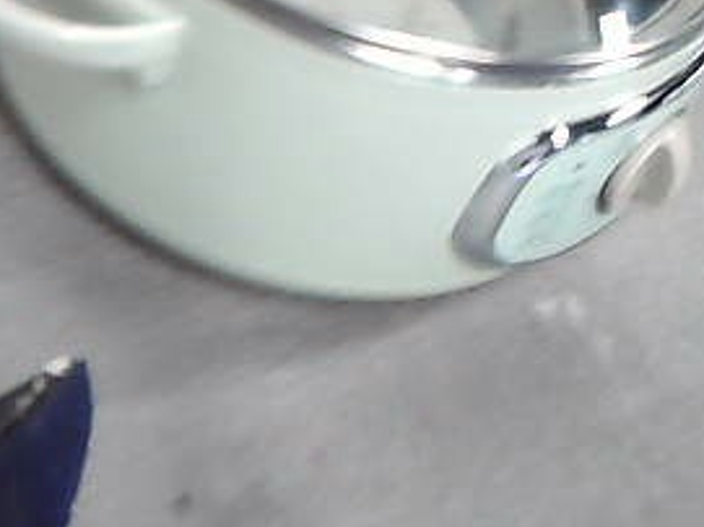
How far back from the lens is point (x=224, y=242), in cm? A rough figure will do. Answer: Approx. 37 cm.
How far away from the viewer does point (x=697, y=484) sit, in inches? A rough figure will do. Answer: Approx. 16 in.
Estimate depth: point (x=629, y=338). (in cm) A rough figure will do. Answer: Approx. 44 cm.
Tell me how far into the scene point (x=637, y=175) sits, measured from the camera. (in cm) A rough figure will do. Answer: Approx. 37 cm.
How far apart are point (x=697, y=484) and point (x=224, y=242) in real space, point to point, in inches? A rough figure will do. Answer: Approx. 7 in.
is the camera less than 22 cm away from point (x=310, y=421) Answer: No.
